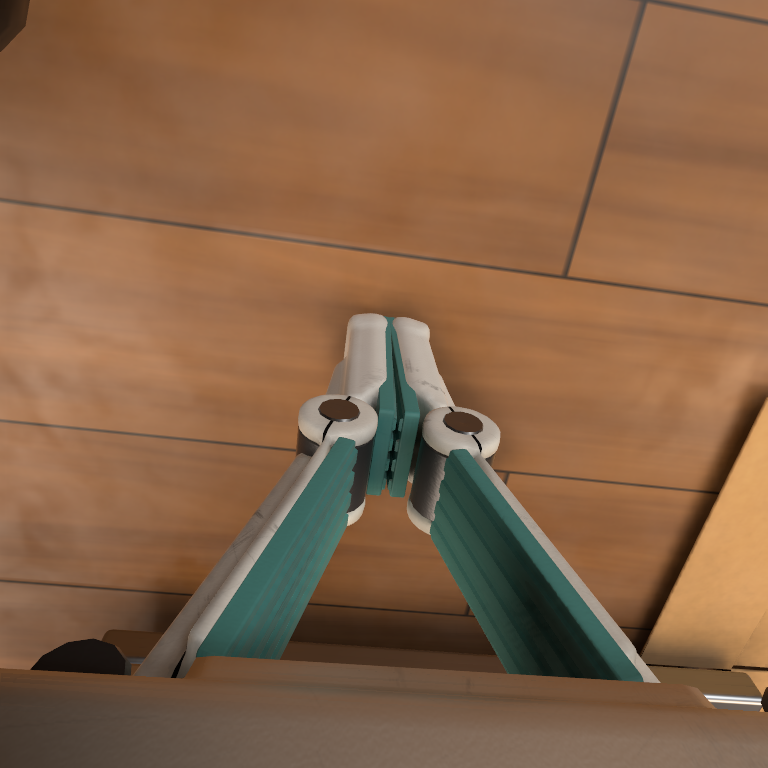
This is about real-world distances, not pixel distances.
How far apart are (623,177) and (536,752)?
0.229 meters

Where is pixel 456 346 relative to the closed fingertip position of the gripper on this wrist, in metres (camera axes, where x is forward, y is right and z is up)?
(0.087, 0.032, 0.013)

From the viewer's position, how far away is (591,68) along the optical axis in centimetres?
21.3

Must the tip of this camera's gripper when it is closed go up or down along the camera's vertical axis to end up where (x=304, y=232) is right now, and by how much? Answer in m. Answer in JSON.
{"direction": "up", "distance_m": 0.058}

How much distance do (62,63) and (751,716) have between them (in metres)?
0.255

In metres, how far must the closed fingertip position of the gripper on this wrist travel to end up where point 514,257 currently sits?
0.101

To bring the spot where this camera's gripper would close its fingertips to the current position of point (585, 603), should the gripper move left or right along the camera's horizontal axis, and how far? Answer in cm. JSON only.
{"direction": "right", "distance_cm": 2.9}

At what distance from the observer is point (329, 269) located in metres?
0.242

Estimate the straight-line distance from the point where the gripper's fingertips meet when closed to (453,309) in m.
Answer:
0.089

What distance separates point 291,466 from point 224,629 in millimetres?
45

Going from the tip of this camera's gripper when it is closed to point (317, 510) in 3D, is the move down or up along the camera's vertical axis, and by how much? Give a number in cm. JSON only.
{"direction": "down", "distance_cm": 2.5}

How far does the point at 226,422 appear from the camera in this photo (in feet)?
0.893

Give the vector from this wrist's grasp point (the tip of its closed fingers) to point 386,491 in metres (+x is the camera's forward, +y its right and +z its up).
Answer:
(0.121, 0.001, -0.057)

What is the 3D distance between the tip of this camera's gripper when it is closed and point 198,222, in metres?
0.112

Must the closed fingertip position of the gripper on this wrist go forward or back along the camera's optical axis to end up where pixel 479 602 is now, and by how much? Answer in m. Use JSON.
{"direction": "back", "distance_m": 0.064}

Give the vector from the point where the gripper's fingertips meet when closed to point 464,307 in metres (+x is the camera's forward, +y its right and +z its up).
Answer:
(0.079, 0.034, 0.030)

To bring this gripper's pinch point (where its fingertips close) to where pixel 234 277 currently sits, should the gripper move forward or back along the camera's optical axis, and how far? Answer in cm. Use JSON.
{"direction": "forward", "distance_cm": 6.9}

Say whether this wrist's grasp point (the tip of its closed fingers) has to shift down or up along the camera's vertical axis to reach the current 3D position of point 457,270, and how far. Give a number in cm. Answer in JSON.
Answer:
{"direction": "up", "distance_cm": 4.4}

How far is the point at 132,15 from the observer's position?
0.200m

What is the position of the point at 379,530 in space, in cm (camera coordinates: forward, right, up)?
(30.4, -0.2, -7.6)
